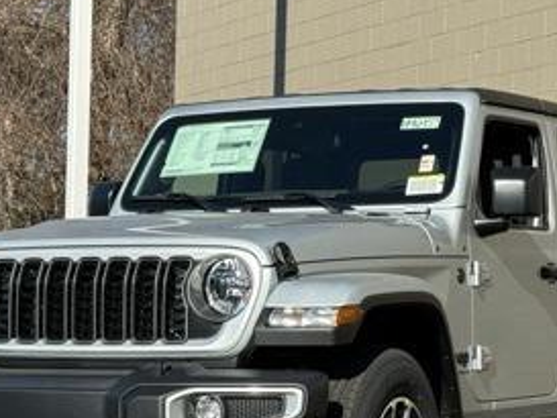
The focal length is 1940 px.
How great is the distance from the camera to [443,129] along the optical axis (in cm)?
866

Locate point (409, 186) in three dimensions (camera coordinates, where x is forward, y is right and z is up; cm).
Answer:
(843, 57, 10)

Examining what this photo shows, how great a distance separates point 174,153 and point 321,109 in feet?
2.50

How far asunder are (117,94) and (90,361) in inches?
806

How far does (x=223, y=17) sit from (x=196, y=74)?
0.74 meters

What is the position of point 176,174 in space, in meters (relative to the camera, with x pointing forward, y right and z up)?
(9.05, -0.48, 0.16)

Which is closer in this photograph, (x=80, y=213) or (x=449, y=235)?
(x=449, y=235)

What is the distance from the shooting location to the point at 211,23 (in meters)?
20.8

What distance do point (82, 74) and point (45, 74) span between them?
39.6 feet

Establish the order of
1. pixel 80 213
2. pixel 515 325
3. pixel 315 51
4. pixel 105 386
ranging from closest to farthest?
pixel 105 386
pixel 515 325
pixel 80 213
pixel 315 51

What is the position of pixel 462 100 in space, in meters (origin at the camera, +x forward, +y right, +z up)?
(8.79, 0.83, 0.49)

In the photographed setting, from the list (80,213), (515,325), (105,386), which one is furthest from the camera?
(80,213)

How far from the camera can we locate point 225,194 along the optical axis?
8.69 m

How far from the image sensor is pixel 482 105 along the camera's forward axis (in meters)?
8.81

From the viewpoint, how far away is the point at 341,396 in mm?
7290

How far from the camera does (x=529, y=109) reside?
928cm

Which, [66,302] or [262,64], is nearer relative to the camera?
[66,302]

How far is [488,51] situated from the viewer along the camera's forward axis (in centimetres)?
1630

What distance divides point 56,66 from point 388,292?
70.1 ft

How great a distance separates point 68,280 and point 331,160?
5.43ft

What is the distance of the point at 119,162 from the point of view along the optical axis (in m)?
27.1

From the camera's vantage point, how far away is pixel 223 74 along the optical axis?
66.9 ft

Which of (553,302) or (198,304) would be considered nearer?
(198,304)
